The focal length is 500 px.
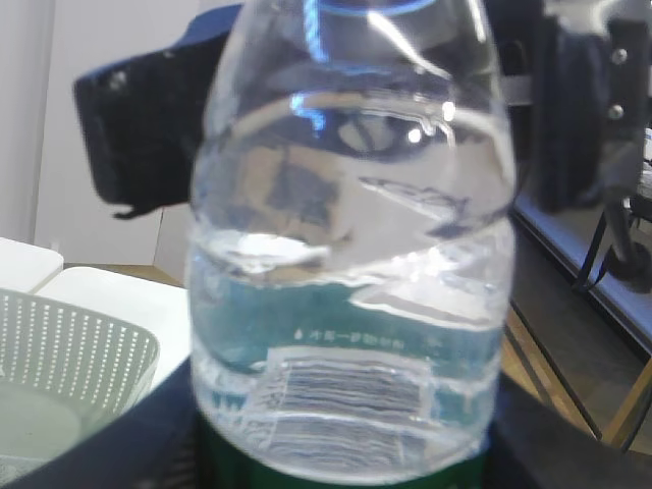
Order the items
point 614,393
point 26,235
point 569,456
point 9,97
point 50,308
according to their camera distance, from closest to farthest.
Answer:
point 569,456
point 50,308
point 9,97
point 26,235
point 614,393

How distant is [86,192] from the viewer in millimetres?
1654

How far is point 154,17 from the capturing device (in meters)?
1.482

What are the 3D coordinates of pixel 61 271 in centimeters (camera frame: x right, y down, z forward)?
(-33.5, 5.5, 63.9)

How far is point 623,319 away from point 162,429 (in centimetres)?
320.8

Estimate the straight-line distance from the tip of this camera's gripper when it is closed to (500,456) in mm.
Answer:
52

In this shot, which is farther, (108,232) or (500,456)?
(108,232)

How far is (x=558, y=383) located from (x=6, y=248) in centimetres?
219.1

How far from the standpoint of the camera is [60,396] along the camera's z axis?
0.440m

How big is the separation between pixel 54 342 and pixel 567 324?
280.8 cm

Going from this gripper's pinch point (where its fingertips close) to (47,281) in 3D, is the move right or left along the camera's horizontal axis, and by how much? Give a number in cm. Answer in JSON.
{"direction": "left", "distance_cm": 33.5}

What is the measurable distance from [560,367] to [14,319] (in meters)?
2.371

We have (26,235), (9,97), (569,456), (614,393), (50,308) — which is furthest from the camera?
(614,393)

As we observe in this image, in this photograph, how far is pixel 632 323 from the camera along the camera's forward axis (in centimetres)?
273.0

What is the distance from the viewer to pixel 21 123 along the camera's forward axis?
57.48 inches

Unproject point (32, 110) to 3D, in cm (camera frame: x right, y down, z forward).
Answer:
(-86.8, -34.6, 149.1)

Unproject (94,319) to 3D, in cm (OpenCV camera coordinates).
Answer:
(-19.7, 7.7, 42.8)

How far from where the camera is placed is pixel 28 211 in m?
1.622

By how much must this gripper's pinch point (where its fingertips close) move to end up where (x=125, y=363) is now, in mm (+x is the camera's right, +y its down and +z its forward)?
(-173, 83, 307)

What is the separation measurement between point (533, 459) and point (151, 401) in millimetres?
59

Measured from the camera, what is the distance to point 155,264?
5.910 ft

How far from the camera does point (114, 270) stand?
1.780m

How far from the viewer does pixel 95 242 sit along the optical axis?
5.675 feet

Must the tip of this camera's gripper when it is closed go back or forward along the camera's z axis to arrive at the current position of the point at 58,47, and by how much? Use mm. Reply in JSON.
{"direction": "forward", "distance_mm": 1344}

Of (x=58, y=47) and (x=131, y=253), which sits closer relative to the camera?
(x=58, y=47)

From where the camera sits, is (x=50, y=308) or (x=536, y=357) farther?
(x=536, y=357)

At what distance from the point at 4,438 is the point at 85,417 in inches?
2.34
